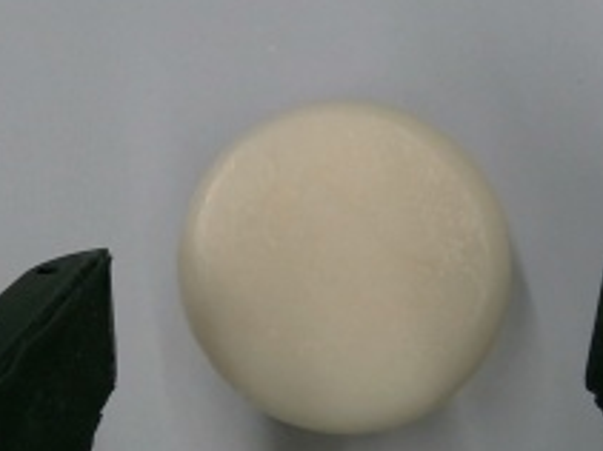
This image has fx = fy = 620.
[INFO] point (381, 115) distance from lens (millimeters): 122
[INFO] lens-to-point (598, 109) distance (millimeters): 155
[INFO] depth reading for point (458, 24) (millimeters): 161
[INFO] depth to point (375, 383) (millimeters): 112
[INFO] d(point (375, 383), point (438, 155)) (millimeters): 45
[INFO] measured depth of point (438, 155) (millimeters): 119
[INFO] point (390, 329) depth estimate (millimeters): 114
[INFO] point (455, 246) z distance from camera (millimeters): 116
